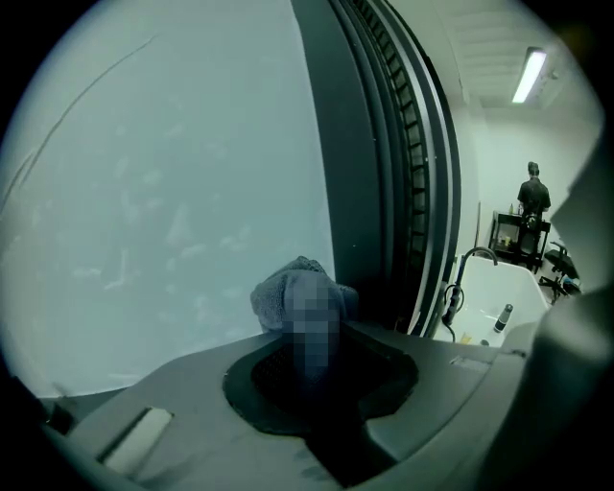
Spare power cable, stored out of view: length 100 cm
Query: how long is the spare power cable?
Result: The spare power cable is 100 cm long.
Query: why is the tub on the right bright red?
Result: it's not red, it's white
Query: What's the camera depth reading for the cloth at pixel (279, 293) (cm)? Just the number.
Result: 10.6
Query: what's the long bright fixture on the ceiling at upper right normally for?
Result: lighting the room
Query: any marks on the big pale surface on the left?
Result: Yes, it has a thin dark curved line near the upper left and faint whitish smudges.
